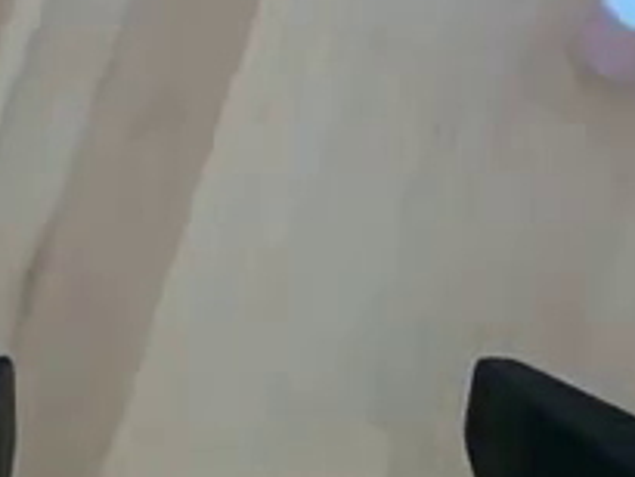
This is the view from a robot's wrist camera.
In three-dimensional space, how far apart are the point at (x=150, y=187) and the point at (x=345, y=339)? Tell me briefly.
It comes to 90 millimeters.
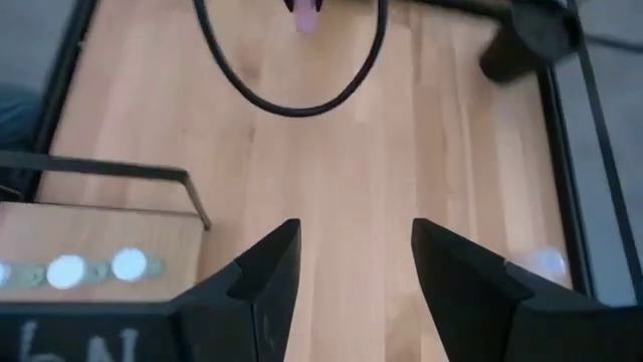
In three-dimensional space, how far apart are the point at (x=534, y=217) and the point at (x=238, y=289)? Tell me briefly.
It comes to 559 millimeters.
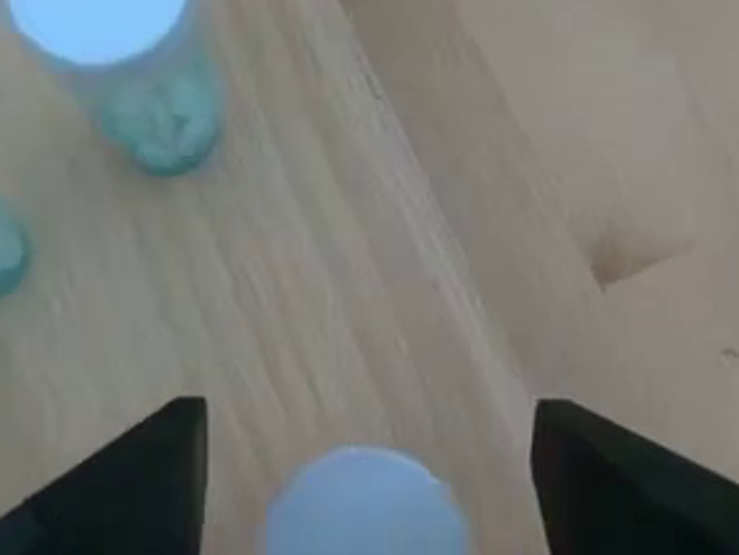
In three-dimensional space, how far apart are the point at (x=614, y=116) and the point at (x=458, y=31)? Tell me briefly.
It comes to 48 millimeters.
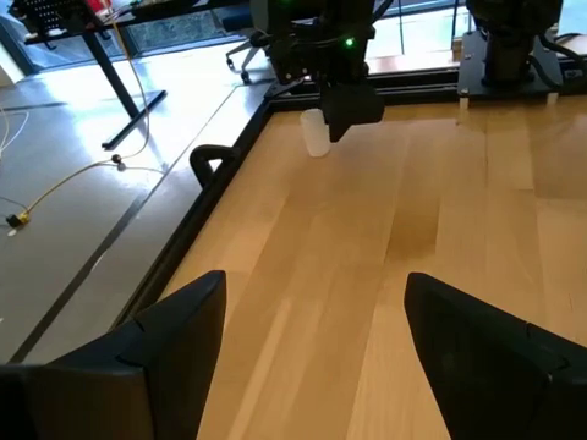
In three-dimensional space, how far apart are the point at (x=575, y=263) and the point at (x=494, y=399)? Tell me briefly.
It comes to 368 millimeters.
